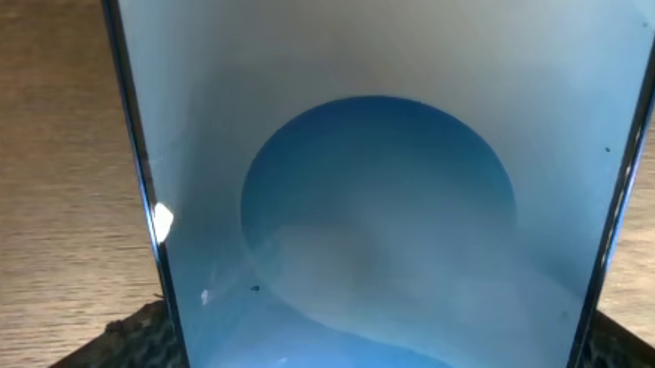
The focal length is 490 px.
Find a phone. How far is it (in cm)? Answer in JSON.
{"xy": [390, 48], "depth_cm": 6.9}
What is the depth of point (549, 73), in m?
0.068
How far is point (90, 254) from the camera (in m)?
0.171
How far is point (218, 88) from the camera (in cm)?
7.2
